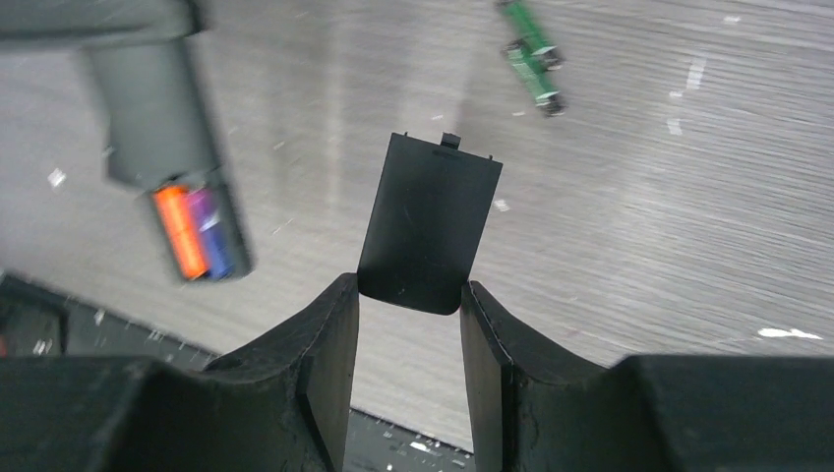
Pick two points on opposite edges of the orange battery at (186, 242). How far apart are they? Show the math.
Physical size ~ 4.2 cm
Edges: (168, 187), (198, 276)
Size in pixels = sqrt((198 - 168)**2 + (276 - 187)**2) = 94 px
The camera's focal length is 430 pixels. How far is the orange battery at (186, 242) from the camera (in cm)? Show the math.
Distance from the camera = focal length * physical size / size in pixels = 430 * 4.2 / 94 = 19.2 cm
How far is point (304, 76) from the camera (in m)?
0.253
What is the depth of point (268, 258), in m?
0.295
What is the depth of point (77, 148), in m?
0.310
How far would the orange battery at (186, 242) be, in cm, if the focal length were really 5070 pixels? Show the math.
Distance from the camera = focal length * physical size / size in pixels = 5070 * 4.2 / 94 = 226.5 cm
